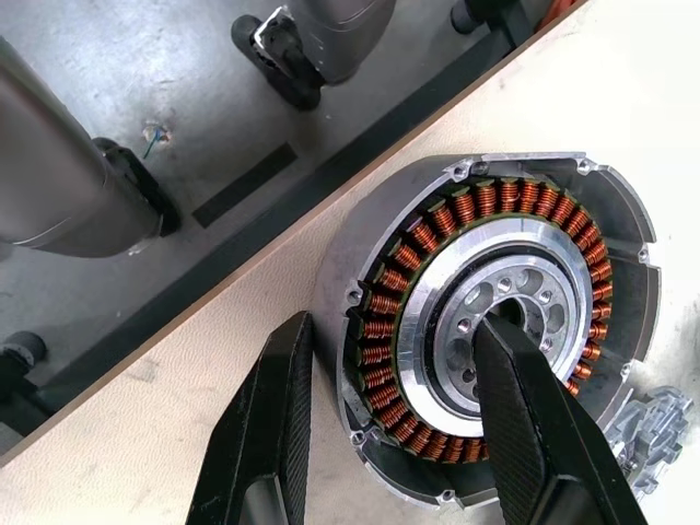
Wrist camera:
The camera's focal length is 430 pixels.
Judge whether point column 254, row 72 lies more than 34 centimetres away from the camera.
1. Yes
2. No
1. Yes
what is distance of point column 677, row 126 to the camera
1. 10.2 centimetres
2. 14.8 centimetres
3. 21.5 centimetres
2. 14.8 centimetres
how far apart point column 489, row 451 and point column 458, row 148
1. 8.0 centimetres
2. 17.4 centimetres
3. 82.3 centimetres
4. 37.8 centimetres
1. 8.0 centimetres
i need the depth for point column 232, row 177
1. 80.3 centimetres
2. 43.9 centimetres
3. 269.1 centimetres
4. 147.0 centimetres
1. 80.3 centimetres
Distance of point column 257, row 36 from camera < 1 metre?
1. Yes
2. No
1. Yes
